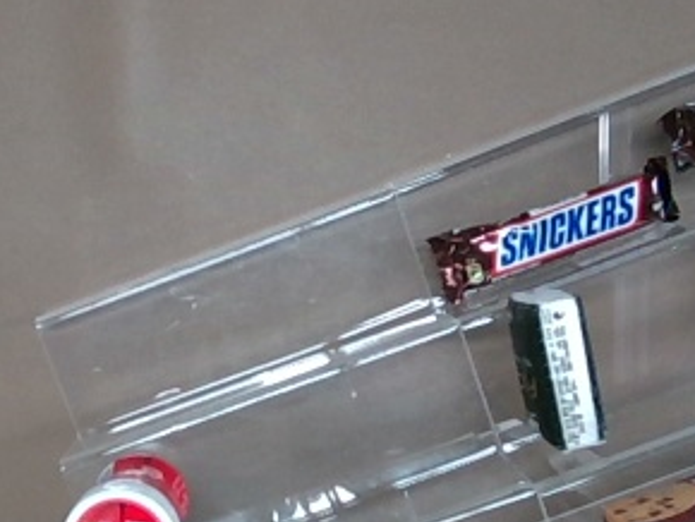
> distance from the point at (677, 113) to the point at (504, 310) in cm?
Estimated: 13.8 cm.
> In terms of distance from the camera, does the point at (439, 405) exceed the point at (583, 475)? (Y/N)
Y
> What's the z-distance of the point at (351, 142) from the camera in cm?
About 57.8 cm from the camera.
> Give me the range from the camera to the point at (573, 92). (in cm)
58.8 cm from the camera.
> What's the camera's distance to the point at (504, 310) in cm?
55.5 cm or so.
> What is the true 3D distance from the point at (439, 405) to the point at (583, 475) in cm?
It comes to 11.3 cm.
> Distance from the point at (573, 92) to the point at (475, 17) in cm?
Looks like 7.2 cm.
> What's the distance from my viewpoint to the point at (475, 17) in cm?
58.4 cm.
